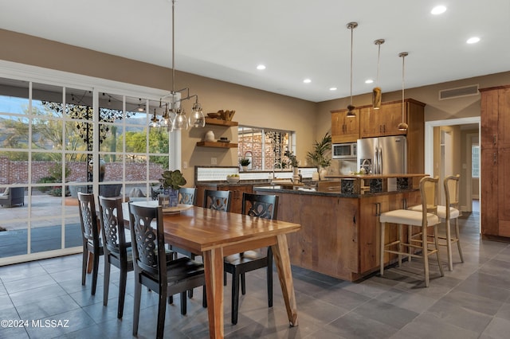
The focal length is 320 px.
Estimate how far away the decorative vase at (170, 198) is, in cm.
299.6
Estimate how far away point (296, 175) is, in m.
4.051
